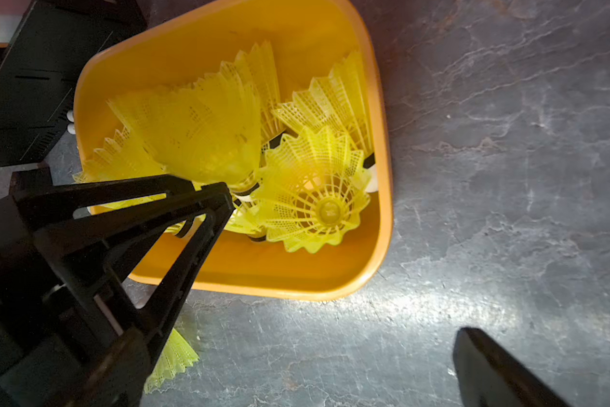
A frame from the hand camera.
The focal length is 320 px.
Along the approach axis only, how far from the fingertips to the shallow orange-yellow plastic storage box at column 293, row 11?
142 millimeters in the pointing direction.
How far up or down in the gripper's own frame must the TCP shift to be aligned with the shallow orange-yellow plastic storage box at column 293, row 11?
The gripper should go 78 millimeters up.
